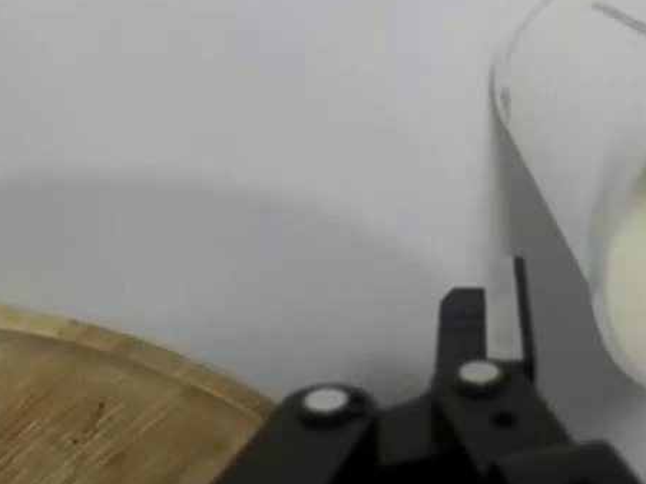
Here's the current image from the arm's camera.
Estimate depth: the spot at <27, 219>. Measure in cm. 26.6
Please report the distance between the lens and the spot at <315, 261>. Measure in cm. 27.8
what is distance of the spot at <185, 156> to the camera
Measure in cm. 26.1
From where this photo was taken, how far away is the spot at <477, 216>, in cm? 27.6
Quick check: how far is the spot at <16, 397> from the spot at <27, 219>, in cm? 5.2
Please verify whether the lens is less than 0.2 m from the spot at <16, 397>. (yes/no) No.
